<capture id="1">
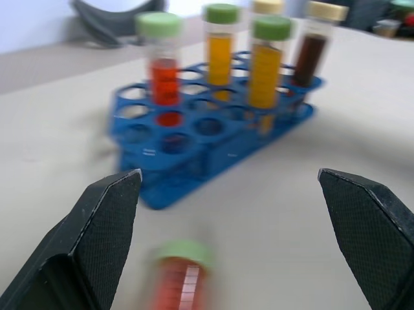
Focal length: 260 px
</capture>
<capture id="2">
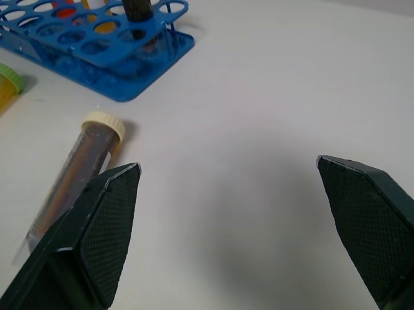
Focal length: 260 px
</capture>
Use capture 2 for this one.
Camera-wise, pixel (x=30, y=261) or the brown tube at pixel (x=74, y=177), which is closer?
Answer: Pixel (x=30, y=261), it seems.
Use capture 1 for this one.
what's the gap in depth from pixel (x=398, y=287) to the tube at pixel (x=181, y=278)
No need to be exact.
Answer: Around 81 mm, I think.
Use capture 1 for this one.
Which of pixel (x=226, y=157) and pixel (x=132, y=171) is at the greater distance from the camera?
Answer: That's pixel (x=226, y=157).
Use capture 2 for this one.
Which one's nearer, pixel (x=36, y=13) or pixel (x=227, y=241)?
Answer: Pixel (x=227, y=241) is closer.
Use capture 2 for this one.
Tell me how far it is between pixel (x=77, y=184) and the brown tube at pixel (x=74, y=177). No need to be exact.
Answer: ~6 mm
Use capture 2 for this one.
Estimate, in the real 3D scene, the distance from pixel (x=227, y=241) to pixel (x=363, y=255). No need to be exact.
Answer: About 98 mm, straight-line.
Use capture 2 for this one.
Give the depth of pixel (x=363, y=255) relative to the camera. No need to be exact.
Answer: Pixel (x=363, y=255) sits about 73 mm away.
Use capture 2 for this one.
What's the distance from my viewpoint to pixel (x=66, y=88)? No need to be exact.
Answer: The camera is 282 mm from pixel (x=66, y=88).
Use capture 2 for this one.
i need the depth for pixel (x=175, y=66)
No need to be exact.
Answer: 293 mm, roughly.
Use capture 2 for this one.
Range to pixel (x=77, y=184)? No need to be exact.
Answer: Pixel (x=77, y=184) sits about 176 mm away.
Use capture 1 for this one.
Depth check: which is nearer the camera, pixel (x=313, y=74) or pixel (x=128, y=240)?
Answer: pixel (x=128, y=240)
